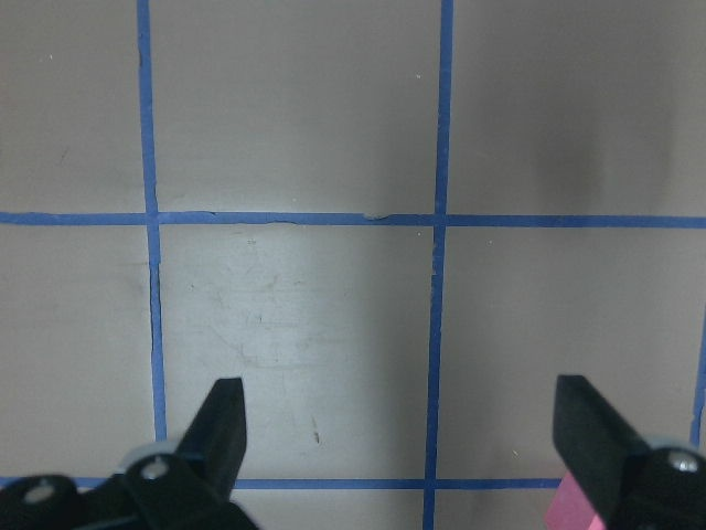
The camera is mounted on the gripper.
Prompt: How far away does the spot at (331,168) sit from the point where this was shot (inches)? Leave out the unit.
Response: 16.6

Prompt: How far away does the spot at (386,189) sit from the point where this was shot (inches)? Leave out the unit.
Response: 16.7

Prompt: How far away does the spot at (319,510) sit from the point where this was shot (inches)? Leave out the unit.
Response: 18.3

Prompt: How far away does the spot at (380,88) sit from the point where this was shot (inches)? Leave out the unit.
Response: 16.2

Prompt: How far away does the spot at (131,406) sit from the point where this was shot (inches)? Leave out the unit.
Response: 17.6

